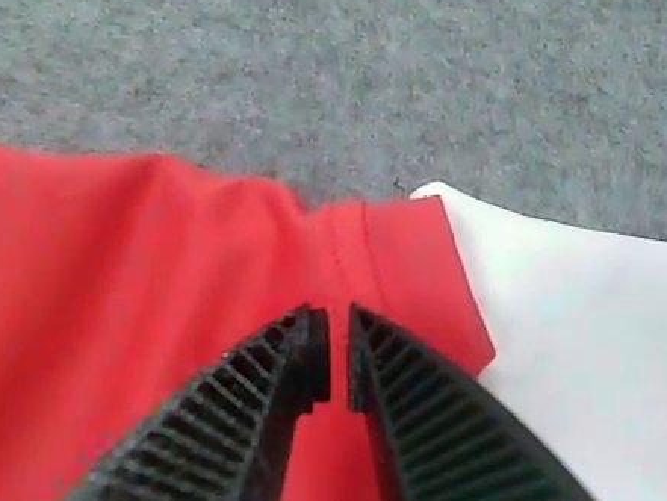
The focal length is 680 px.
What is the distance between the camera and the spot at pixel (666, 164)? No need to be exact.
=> The spot at pixel (666, 164) sits 23 cm from the camera.
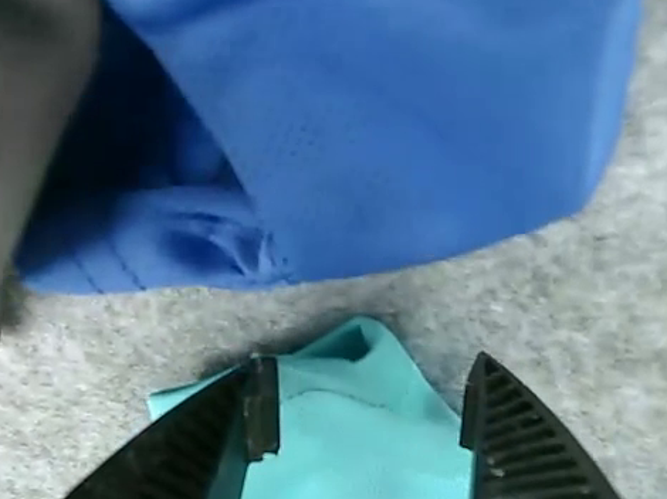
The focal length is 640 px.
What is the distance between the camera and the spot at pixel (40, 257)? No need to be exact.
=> The spot at pixel (40, 257) sits 10 cm from the camera.
